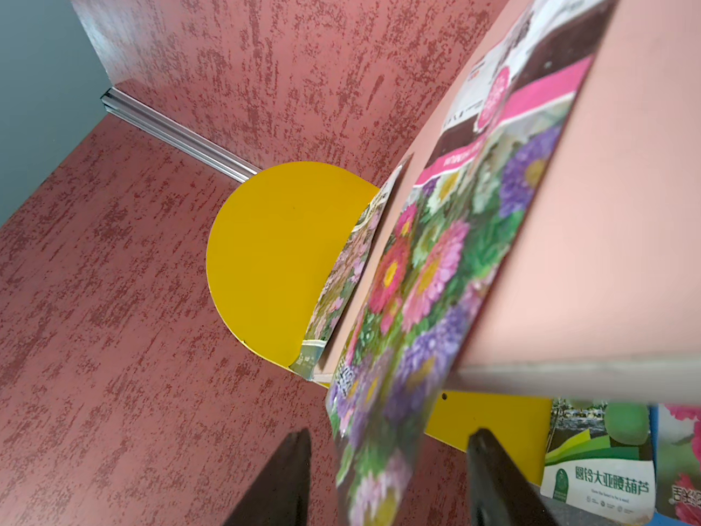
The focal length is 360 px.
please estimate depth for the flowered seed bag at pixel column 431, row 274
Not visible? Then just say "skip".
4.3 inches
